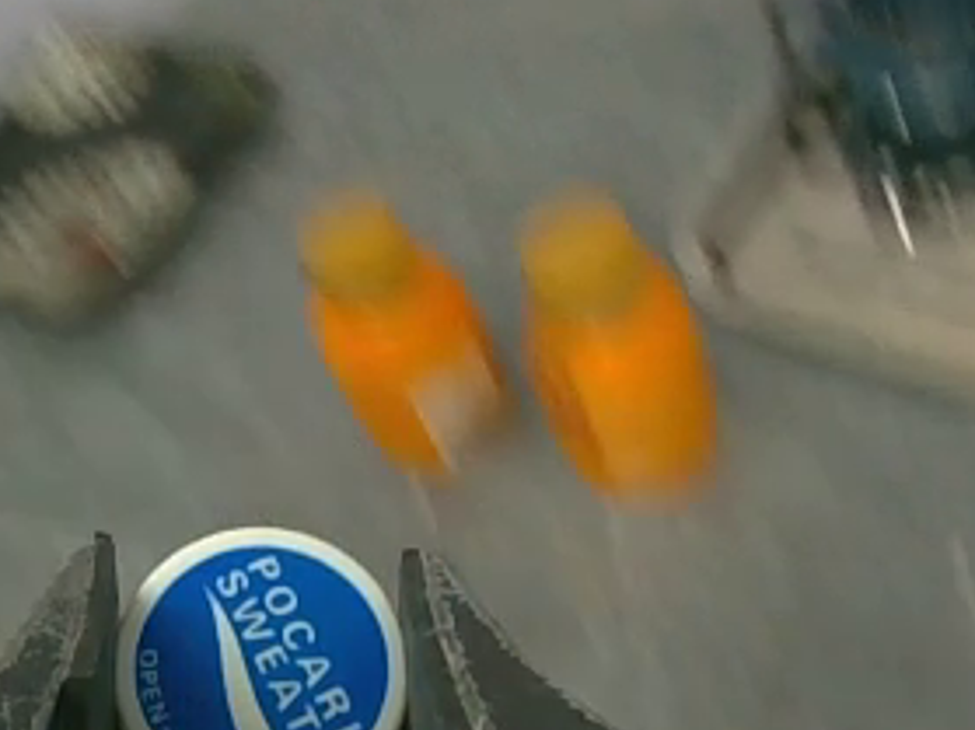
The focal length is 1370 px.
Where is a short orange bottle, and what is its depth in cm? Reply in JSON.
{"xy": [403, 337], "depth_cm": 51.7}
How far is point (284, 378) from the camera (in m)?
0.65
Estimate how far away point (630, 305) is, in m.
0.46
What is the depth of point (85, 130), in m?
0.81
